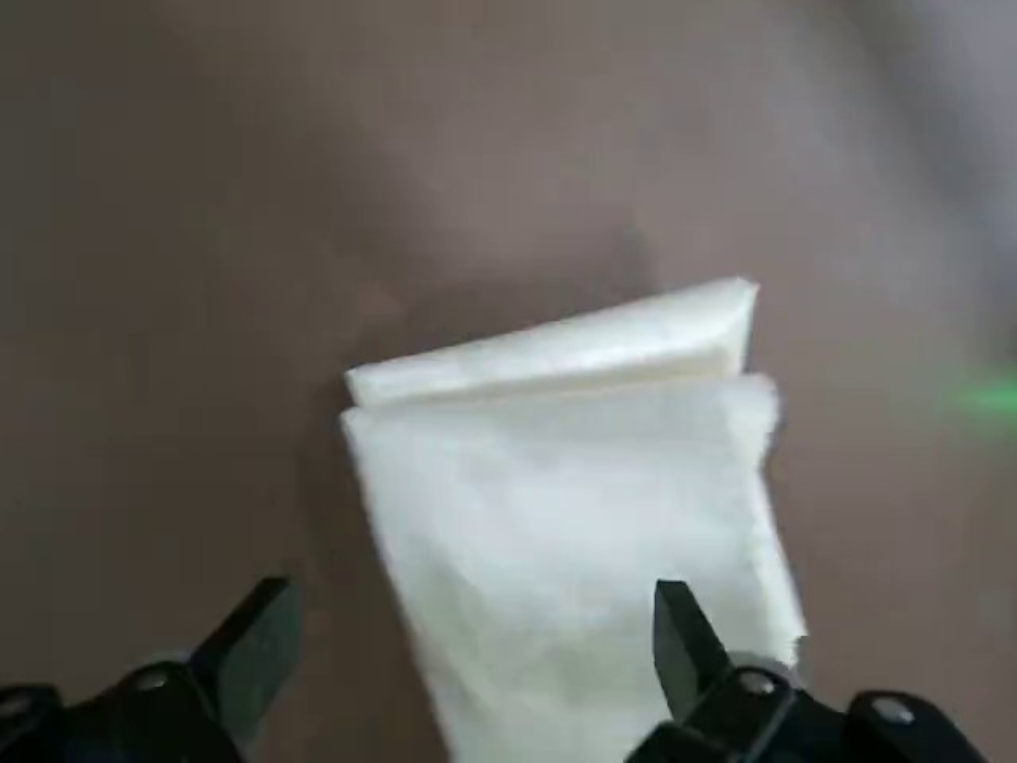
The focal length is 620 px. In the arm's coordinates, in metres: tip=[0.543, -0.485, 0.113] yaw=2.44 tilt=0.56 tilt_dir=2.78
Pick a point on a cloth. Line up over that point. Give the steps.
Cloth: pixel (556, 468)
Where the gripper would land: (359, 527)
Offset right in the image: about 0.062 m
Offset up in the image: about 0.025 m
Image right, in the arm's axes = (cos(yaw), sin(yaw)) = (cos(2.44), sin(2.44)) = (-0.764, 0.645)
Image up, in the arm's axes = (-sin(yaw), cos(yaw)) = (-0.645, -0.764)
Move = offset right * image right + offset up * image up = 0.062 * (-0.764, 0.645) + 0.025 * (-0.645, -0.764) = (-0.063, 0.021) m
Target = tip + move = (0.543, -0.485) + (-0.063, 0.021) = (0.480, -0.464) m
Distance to move = sqrt((-0.063)^2 + 0.021^2) = 0.066 m
Lined up before the move (within 0.02 m)? 0.066 >= 0.02, so no
